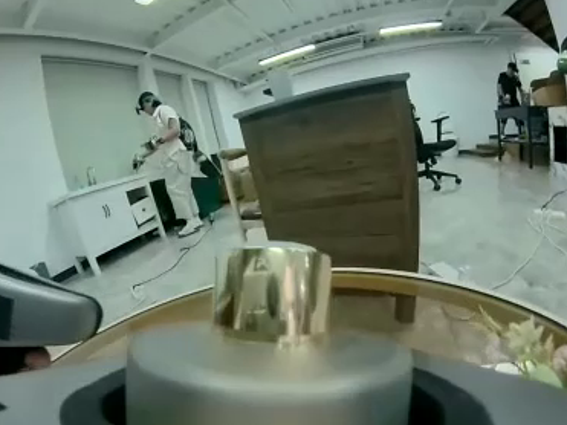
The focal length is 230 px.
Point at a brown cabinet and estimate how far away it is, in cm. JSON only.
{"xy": [332, 187], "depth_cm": 62.3}
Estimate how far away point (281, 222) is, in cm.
71.1
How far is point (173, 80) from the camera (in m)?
3.59
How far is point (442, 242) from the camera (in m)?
1.12
